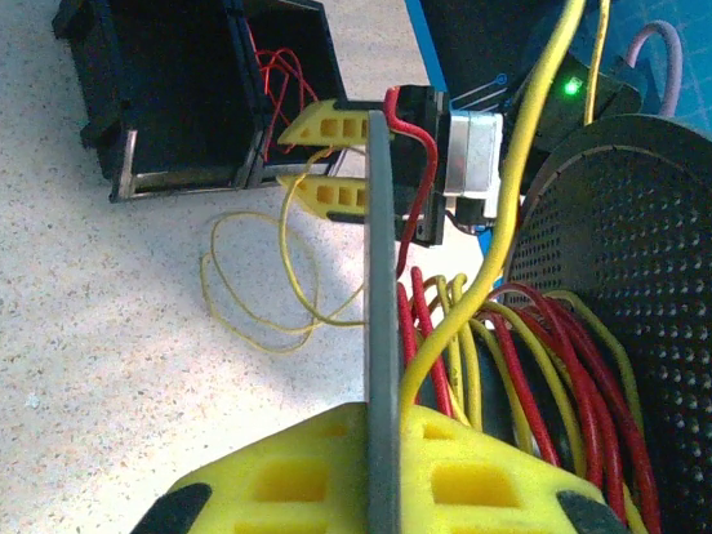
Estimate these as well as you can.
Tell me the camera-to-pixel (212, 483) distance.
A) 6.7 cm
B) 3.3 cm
A
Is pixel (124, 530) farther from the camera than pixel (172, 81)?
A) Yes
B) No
B
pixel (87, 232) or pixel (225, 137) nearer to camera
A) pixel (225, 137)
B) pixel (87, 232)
B
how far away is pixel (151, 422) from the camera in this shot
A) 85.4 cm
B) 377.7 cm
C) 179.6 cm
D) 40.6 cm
D
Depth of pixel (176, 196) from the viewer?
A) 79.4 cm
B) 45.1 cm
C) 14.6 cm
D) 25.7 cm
B
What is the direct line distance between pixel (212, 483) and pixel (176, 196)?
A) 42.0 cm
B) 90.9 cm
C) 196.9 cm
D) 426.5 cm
A
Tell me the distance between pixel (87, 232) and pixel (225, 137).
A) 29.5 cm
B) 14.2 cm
B
